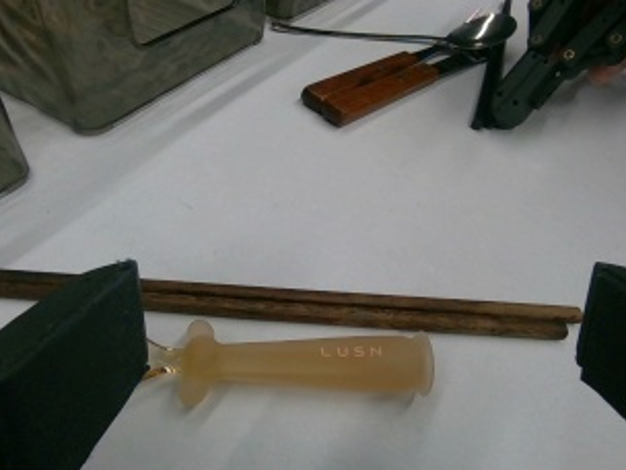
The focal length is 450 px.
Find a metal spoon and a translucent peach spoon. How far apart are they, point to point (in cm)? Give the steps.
Metal spoon: at (487, 29), depth ≈ 32.4 cm
Translucent peach spoon: at (353, 363), depth ≈ 14.1 cm
Gap across the image ≈ 22.5 cm
Depth gap = 32.4 - 14.1 = 18.3 cm
Total distance = √(gap across the image² + depth gap²) = √(22.5² + 18.3²) = 29.0 cm
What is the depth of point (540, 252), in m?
0.209
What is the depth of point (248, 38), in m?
0.283
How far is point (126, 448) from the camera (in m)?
0.129
